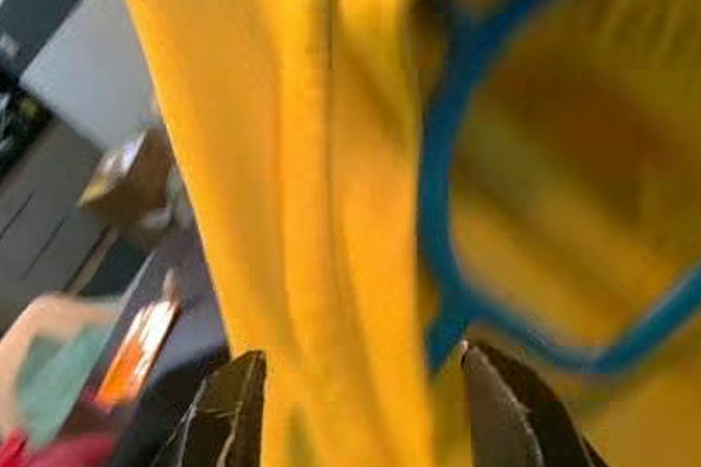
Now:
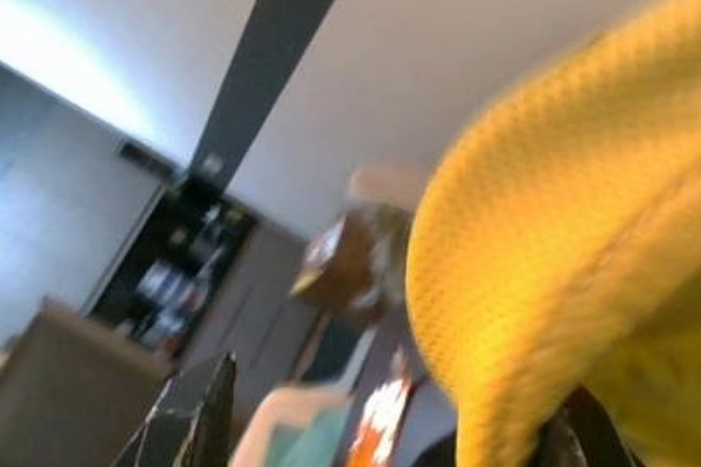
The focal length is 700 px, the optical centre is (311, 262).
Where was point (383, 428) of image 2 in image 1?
[145, 348]
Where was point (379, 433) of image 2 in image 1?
[141, 352]
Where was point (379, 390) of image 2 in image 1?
[146, 309]
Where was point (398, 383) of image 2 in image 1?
[166, 304]
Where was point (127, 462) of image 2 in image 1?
on the gripper
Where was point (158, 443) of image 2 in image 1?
on the gripper
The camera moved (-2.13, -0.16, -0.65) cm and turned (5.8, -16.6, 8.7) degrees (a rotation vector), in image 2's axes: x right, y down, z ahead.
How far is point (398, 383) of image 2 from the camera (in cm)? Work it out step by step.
In image 1: (166, 304)
Lens distortion: small
Without the rotation = (166, 304) rotated by (-5.8, 16.6, -8.7) degrees = (383, 381)
Shift in x = 383 - 398 = -15 px
Pixels from centre = 383 - 311 = 72 px
Depth = (focal length × move right - pixels from centre × move ahead) / shift = (700 × (-2.13) - 72 × (-0.65)) / (-15) = (-1491 - (-46.8)) / (-15) = -1444.2 / (-15) = 96.3 cm
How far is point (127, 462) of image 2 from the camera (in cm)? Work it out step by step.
In image 1: it moves with the camera, so can't triangulate
Estimated depth ≈ 8.0 cm
